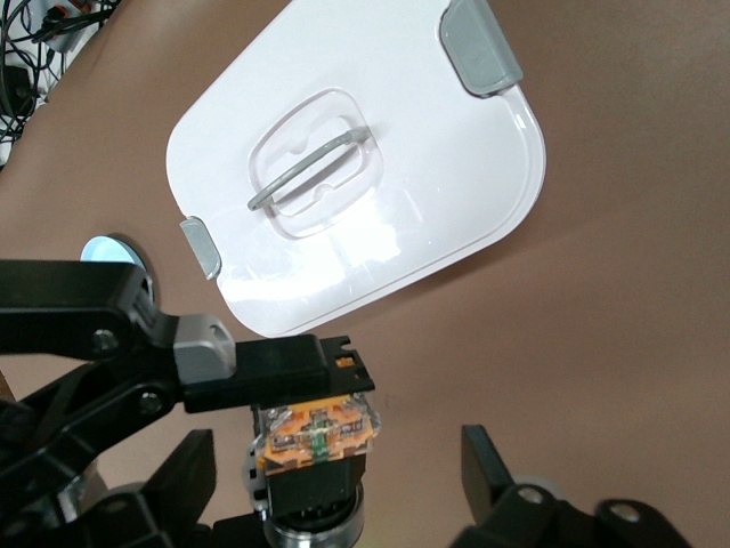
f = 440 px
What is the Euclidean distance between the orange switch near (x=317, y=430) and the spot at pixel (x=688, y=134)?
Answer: Approx. 0.396 m.
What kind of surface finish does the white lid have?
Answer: Smooth and glossy
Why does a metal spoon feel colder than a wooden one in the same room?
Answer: Metal conducts heat away from your hand faster than wood does.
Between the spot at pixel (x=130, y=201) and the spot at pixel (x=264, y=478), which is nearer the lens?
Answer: The spot at pixel (x=264, y=478).
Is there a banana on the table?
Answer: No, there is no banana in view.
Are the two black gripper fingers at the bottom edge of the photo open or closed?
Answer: They are open, with a wide gap between them.
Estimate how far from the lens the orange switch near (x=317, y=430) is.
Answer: Approx. 0.156 m.
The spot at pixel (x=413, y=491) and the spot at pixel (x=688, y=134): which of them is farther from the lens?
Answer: The spot at pixel (x=413, y=491).
